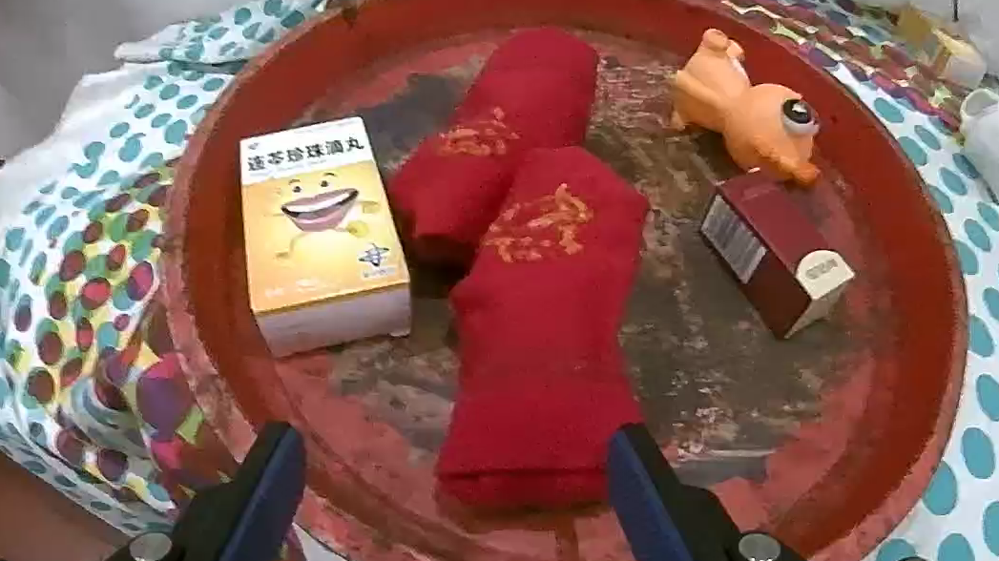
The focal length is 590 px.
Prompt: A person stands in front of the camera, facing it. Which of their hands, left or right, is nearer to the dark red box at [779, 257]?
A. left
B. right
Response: A.

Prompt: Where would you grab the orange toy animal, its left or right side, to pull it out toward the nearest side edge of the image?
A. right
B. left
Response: A.

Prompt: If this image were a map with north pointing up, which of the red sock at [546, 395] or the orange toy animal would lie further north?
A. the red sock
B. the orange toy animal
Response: B.

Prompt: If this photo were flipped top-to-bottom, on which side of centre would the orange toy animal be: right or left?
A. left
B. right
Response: B.

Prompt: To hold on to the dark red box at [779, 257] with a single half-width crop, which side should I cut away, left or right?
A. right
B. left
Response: B.

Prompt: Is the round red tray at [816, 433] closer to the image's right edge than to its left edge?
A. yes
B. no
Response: A.

